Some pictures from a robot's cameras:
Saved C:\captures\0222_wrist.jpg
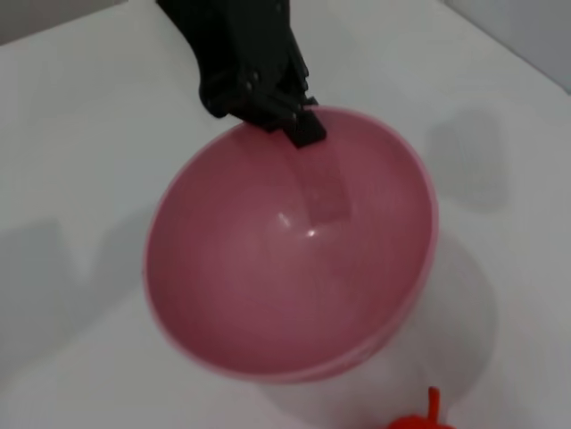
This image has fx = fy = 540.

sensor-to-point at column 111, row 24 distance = 0.651 meters
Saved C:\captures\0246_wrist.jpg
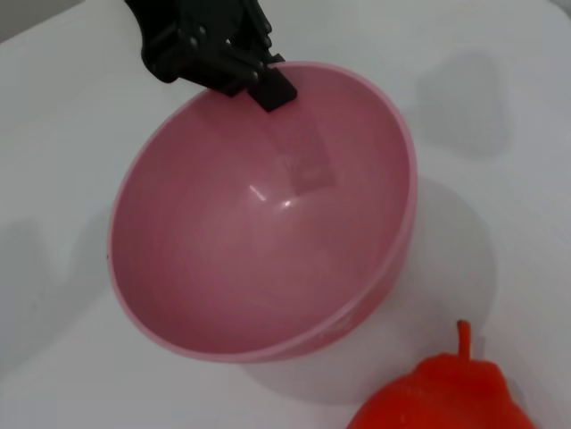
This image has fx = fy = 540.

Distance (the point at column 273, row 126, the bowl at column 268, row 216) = 0.064 meters
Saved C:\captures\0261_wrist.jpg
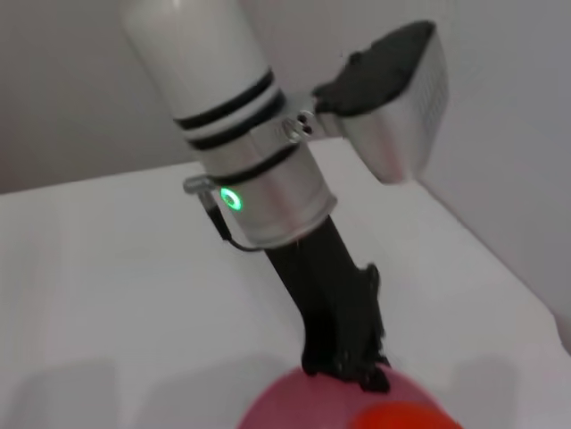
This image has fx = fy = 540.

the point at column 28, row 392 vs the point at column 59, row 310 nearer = the point at column 28, row 392
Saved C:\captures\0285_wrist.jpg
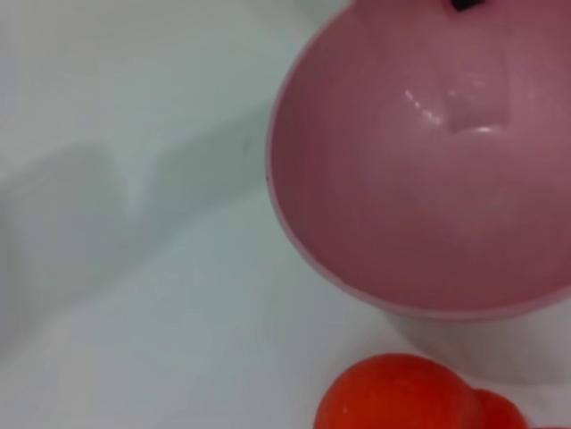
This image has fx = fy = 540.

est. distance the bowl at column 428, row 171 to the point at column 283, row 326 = 0.108 meters
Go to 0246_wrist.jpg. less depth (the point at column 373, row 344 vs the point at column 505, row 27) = the point at column 373, row 344
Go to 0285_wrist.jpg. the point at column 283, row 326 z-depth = 0.282 meters
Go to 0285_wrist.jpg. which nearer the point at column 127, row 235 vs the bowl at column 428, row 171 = the bowl at column 428, row 171
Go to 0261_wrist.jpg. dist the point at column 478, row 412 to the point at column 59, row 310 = 0.394 meters
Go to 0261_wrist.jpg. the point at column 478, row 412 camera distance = 0.454 meters
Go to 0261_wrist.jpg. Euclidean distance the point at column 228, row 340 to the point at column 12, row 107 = 0.606 meters
